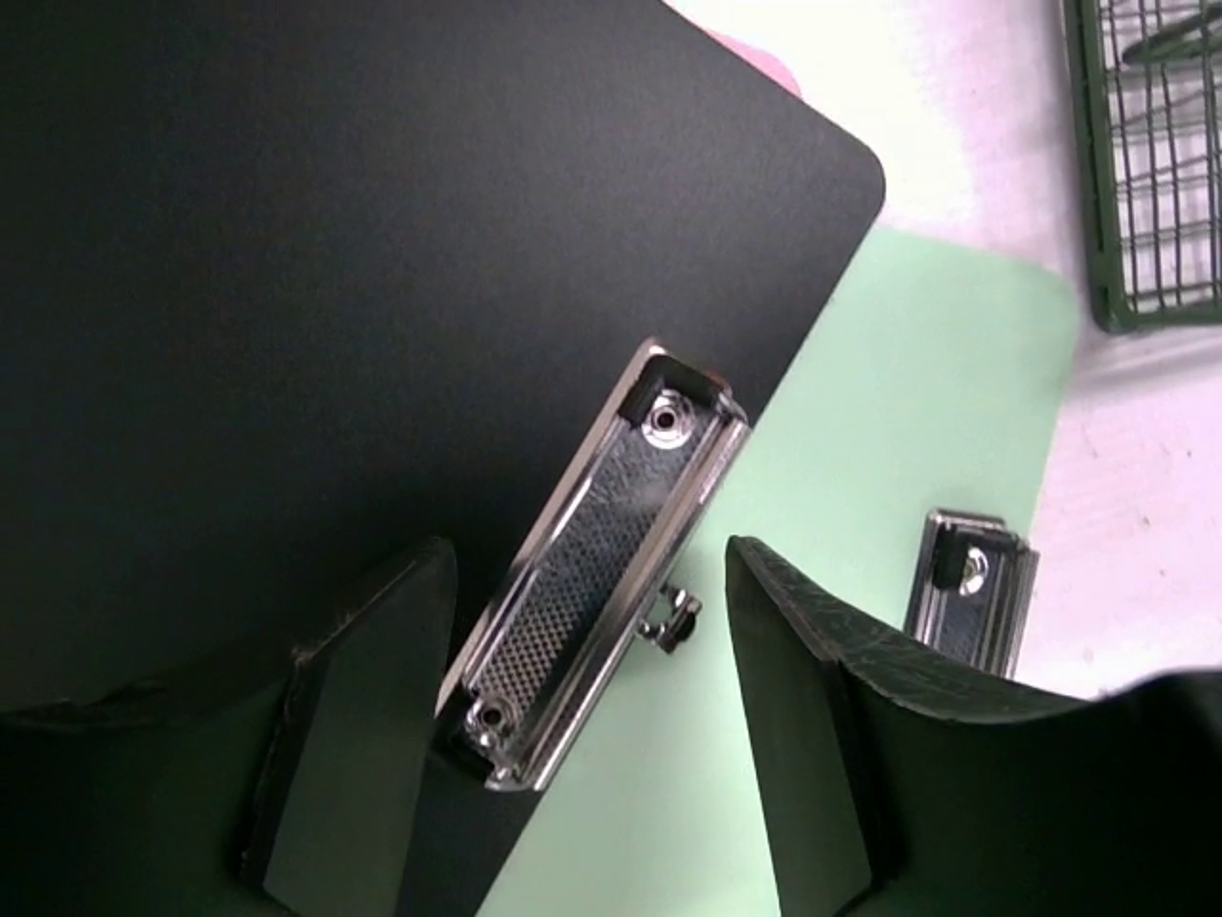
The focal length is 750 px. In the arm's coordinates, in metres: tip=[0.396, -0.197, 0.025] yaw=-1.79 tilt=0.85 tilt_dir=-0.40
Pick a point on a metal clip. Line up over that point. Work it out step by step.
Metal clip: pixel (974, 581)
Going straight down, the gripper lands at: (580, 544)
Gap right in the image ≈ 0.093 m
Gap up in the image ≈ -0.013 m
Image right, in the arm's axes = (cos(yaw), sin(yaw)) = (cos(-1.79), sin(-1.79)) = (-0.217, -0.976)
Image up, in the arm's axes = (-sin(yaw), cos(yaw)) = (0.976, -0.217)
Move = gap right × image right + gap up × image up = 0.093 × (-0.217, -0.976) + (-0.013) × (0.976, -0.217) = (-0.033, -0.088) m
Target = tip + move = (0.396, -0.197) + (-0.033, -0.088) = (0.363, -0.285) m
Distance to move = √((-0.033)² + (-0.088)²) = 0.094 m
Lined up before the move (within 0.02 m)? 0.094 ≥ 0.02, so no
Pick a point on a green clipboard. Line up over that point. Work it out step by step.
Green clipboard: pixel (913, 405)
Going straight down, the gripper lands at: (580, 544)
Gap right in the image ≈ 0.079 m
Gap up in the image ≈ 0.028 m
Image right, in the arm's axes = (cos(yaw), sin(yaw)) = (cos(-1.79), sin(-1.79)) = (-0.217, -0.976)
Image up, in the arm's axes = (-sin(yaw), cos(yaw)) = (0.976, -0.217)
Move = gap right × image right + gap up × image up = 0.079 × (-0.217, -0.976) + 0.028 × (0.976, -0.217) = (0.010, -0.083) m
Target = tip + move = (0.396, -0.197) + (0.010, -0.083) = (0.406, -0.280) m
Distance to move = √(0.010² + (-0.083)²) = 0.084 m
Lined up before the move (within 0.02 m)? 0.084 ≥ 0.02, so no
